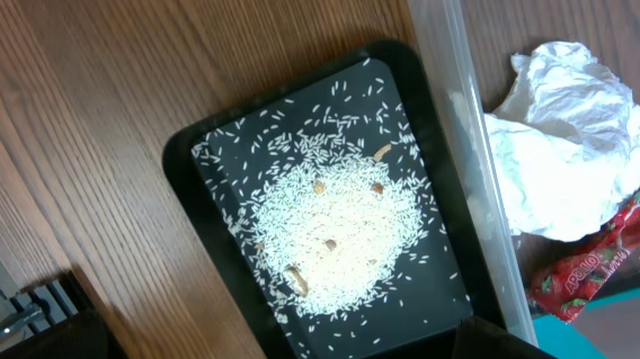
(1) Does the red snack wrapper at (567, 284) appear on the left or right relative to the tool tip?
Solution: Right
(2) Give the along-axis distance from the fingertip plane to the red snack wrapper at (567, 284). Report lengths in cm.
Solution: 14.5 centimeters
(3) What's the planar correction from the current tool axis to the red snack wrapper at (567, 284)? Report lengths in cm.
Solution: 21.4 centimeters to the right and 10.2 centimeters down
